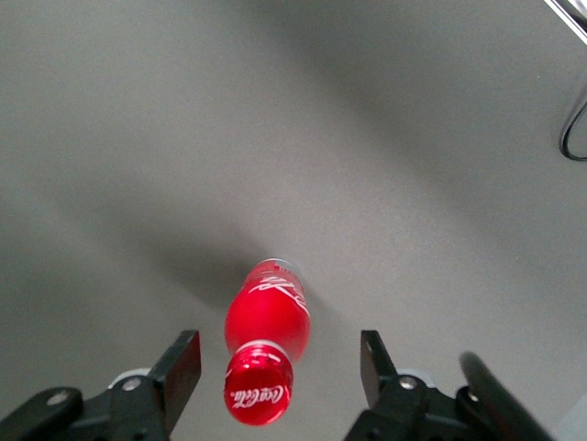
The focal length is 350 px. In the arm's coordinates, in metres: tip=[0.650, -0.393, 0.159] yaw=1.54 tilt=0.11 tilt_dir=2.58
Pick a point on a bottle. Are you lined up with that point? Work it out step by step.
Bottle: at (264, 347)
Spot straight below the gripper: (275, 342)
Error right in the image ≈ -0.004 m
Error up in the image ≈ 0.002 m
Image right, in the arm's axes = (cos(yaw), sin(yaw)) = (cos(1.54), sin(1.54)) = (0.031, 1.000)
Image up, in the arm's axes = (-sin(yaw), cos(yaw)) = (-1.000, 0.031)
Move = error right × image right + error up × image up = -0.004 × (0.031, 1.000) + 0.002 × (-1.000, 0.031) = (-0.002, -0.004) m
New position = tip + move = (0.650, -0.393) + (-0.002, -0.004) = (0.648, -0.397) m
Length of the move = √((-0.002)² + (-0.004)²) = 0.004 m
Lined up (within 0.02 m)? 0.004 < 0.02, so yes
